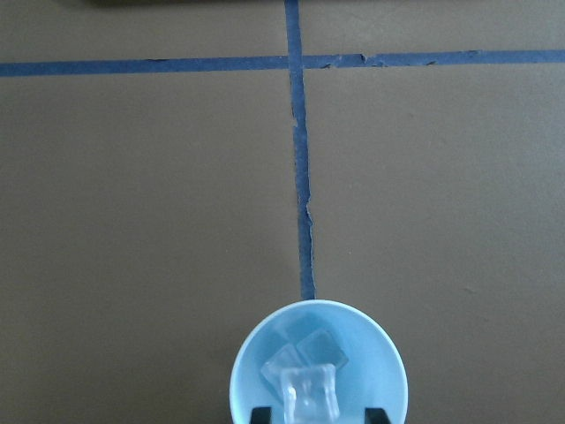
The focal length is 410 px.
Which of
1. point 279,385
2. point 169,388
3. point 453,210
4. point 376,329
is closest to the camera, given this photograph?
point 376,329

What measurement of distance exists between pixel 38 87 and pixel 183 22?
10.8 cm

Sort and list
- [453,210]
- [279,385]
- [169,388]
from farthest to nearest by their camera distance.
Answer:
[453,210], [169,388], [279,385]

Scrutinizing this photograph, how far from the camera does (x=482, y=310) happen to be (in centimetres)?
26.6

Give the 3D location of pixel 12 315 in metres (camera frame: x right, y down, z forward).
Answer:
(-0.168, 0.065, 0.252)

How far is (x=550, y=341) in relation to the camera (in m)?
0.27

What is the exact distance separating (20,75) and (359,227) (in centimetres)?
25.0

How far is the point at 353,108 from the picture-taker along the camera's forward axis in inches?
11.13

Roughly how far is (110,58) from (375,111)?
0.19m

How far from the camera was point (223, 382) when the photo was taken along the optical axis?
0.25 meters

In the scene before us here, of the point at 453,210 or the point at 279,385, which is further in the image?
the point at 453,210

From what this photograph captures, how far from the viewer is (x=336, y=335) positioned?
241 millimetres

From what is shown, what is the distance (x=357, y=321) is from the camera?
194 millimetres

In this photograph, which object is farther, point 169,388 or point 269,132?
point 269,132

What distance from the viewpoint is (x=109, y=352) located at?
252 mm

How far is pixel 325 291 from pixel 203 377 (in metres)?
0.09

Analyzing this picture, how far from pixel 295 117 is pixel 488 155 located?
13.6 centimetres

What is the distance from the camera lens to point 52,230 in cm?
26.1

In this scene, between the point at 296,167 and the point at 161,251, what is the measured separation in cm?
10.4

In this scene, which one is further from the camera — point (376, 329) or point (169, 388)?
point (169, 388)

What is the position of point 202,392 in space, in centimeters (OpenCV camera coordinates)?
(-5.0, 11.2, 25.1)

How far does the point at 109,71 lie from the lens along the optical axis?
0.28m

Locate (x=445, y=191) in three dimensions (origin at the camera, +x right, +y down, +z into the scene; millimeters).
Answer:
(110, -13, 277)
